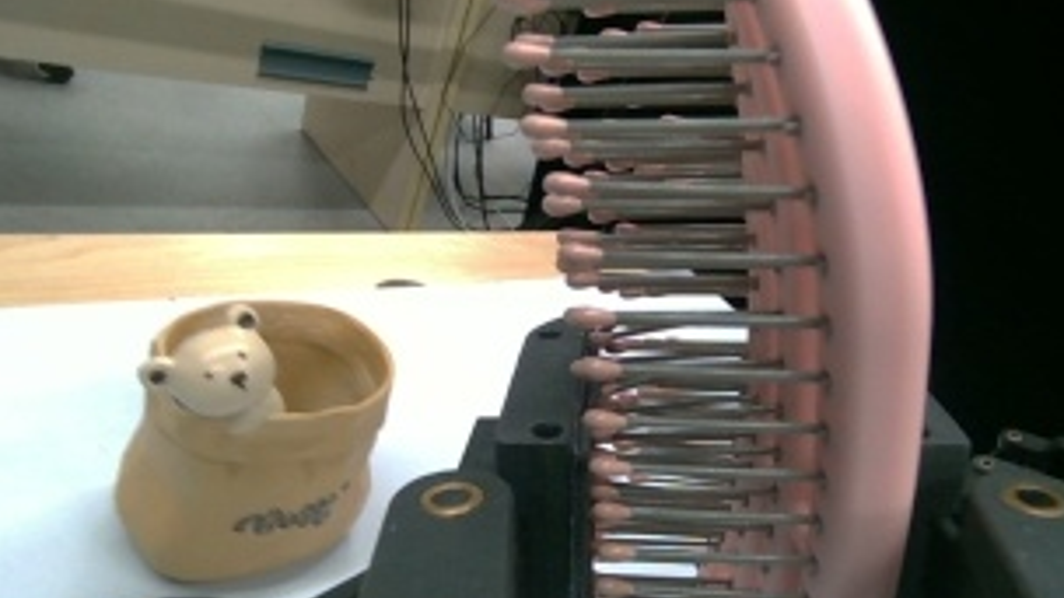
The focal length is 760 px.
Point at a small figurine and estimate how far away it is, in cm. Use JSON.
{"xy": [215, 375], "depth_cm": 21.4}
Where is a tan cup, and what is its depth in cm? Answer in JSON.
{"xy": [236, 501], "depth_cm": 24.5}
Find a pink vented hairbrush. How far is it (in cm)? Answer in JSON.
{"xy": [757, 400], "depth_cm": 8.4}
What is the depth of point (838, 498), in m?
0.073
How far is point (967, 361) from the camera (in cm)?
119.6
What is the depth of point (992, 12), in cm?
109.1
